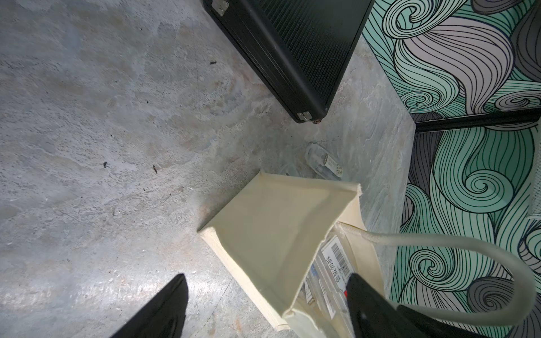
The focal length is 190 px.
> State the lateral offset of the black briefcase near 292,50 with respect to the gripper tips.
Right 3.3 cm
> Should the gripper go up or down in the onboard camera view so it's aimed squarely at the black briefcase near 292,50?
Up
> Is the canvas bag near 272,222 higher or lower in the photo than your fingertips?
Higher
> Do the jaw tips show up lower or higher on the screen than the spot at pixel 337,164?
Lower
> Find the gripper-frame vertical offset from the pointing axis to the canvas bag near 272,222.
Down 4.7 cm
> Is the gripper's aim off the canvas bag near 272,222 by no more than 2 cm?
No
